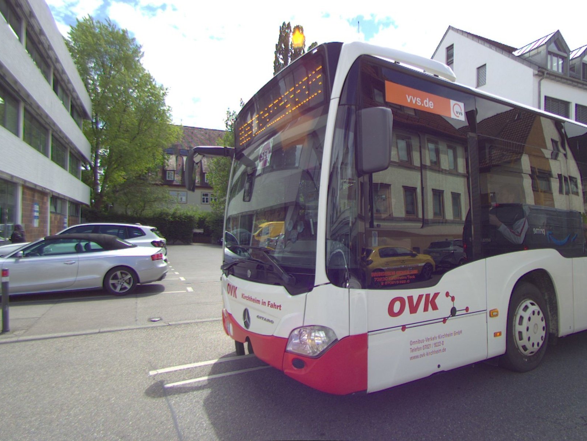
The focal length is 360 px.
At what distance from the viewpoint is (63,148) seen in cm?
2668

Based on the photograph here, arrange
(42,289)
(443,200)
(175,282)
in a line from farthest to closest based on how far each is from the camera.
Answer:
(175,282) → (42,289) → (443,200)

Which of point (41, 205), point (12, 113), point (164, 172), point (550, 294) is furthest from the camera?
point (164, 172)

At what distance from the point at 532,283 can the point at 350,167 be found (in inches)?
96.6

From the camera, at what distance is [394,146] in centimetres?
291

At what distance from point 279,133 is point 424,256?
7.56 ft

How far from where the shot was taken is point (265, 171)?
16.1 feet

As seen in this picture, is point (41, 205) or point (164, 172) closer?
point (41, 205)

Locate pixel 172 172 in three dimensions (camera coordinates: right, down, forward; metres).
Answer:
(-19.27, -7.28, 58.75)

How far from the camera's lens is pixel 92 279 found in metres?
8.19

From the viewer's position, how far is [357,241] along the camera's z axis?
323 centimetres

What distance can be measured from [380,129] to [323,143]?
2.82 ft

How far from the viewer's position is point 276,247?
176 inches

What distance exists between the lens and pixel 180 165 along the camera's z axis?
60.8 meters

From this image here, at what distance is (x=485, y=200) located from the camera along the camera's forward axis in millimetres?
3528

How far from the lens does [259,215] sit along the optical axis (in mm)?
4870

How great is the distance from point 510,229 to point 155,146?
43.8m

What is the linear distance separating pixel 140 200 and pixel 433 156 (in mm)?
41381

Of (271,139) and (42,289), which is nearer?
(271,139)

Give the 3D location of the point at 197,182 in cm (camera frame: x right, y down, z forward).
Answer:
(-1551, -600, 5950)

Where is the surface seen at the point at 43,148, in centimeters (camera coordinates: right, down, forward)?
(-1454, -403, 2176)

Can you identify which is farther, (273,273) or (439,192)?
(273,273)

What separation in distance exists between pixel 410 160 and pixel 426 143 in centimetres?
17
